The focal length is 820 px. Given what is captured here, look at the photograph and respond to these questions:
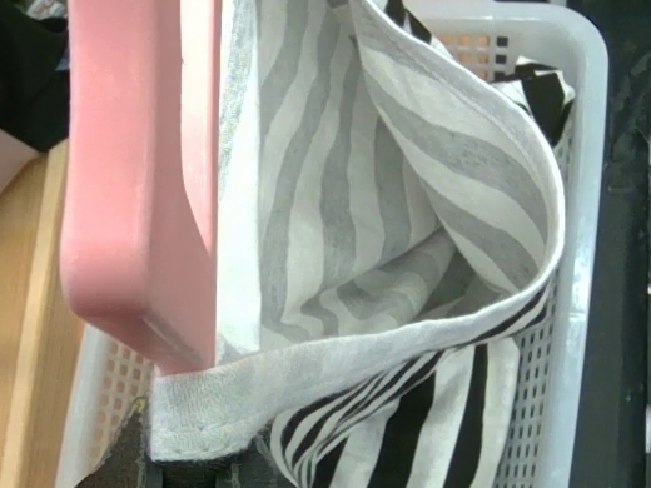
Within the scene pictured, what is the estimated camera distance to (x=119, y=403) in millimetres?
475

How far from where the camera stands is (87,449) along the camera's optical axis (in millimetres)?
451

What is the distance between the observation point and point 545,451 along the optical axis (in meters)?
0.409

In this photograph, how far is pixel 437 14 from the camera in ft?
1.606

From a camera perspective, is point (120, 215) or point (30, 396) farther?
point (30, 396)

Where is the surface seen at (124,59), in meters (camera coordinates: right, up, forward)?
(-0.019, 0.017, 0.075)

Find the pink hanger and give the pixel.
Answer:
(139, 108)

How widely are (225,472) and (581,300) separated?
0.353m

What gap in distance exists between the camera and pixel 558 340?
0.427 m

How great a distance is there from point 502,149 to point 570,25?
237 millimetres

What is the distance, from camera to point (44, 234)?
55.2 centimetres

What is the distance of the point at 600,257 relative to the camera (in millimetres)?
534

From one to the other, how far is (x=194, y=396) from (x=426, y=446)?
1.151 ft

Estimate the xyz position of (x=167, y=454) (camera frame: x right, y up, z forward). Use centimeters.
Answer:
(-2.1, -2.8, 10.3)

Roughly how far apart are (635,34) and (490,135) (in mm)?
359

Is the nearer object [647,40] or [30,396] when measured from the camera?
[30,396]

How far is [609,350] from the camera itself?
515 millimetres
